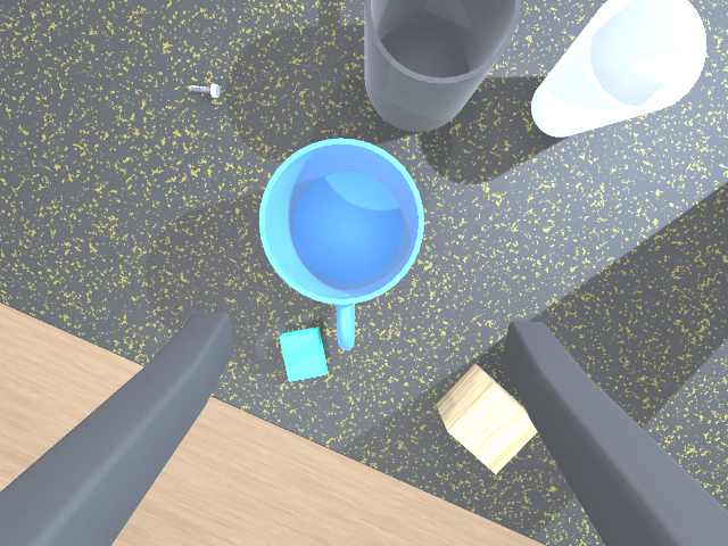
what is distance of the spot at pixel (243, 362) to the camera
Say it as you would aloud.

Thirty-three centimetres.

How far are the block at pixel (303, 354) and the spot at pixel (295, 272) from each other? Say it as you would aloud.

Nine centimetres.

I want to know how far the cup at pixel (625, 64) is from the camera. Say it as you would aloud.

Twenty-seven centimetres.

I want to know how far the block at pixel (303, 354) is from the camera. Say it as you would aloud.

Thirty-one centimetres.

